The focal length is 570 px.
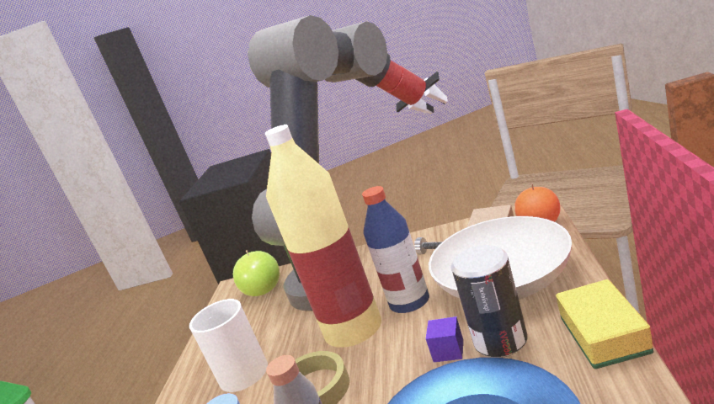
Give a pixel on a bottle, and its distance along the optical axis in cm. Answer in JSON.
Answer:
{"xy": [393, 254], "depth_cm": 79.0}

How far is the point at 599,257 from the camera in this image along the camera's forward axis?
2231mm

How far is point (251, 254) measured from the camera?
100.2 centimetres

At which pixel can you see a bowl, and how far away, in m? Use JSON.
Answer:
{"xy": [522, 247], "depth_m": 0.863}

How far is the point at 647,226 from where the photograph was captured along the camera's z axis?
945 millimetres

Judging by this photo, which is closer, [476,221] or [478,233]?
[478,233]

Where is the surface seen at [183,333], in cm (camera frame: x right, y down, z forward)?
(-82.3, 62.7, 273.2)

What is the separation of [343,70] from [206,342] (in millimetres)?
524

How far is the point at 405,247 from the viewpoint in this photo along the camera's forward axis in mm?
795

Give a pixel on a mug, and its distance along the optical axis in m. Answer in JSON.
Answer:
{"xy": [229, 345], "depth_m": 0.760}

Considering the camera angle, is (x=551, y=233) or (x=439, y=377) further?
(x=551, y=233)

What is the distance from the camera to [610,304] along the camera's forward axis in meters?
0.649

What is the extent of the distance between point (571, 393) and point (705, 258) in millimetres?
308

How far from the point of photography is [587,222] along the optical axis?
1603 millimetres

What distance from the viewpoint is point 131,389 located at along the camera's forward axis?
2.435m

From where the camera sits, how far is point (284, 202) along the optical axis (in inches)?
28.25

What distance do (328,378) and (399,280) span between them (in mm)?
164

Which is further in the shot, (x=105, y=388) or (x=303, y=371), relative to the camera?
(x=105, y=388)

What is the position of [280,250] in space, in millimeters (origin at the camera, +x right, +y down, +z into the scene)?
(-329, 209, 2483)

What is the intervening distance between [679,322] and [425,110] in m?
0.607
